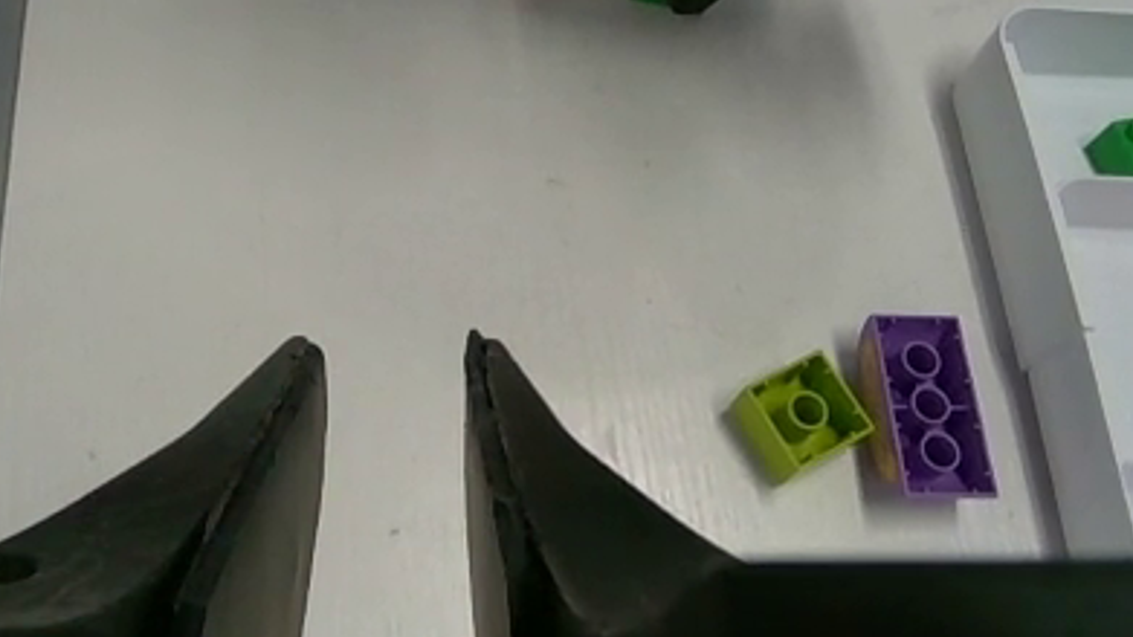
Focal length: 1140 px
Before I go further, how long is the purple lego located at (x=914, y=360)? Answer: 62 mm
